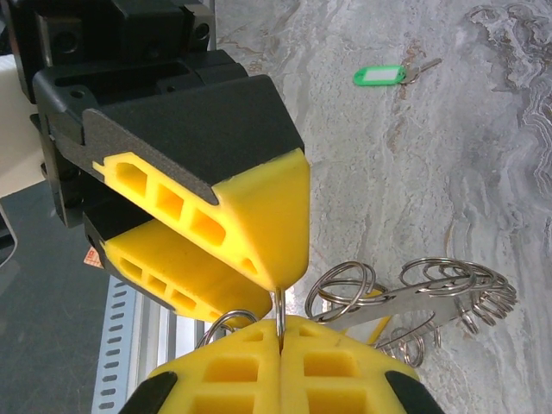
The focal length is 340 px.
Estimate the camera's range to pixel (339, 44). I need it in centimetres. 35.8 cm
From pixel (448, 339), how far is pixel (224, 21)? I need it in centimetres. 47.5 cm
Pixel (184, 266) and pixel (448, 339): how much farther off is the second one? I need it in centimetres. 8.3 cm
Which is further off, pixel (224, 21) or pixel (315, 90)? Pixel (224, 21)
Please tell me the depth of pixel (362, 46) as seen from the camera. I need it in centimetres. 34.2 cm
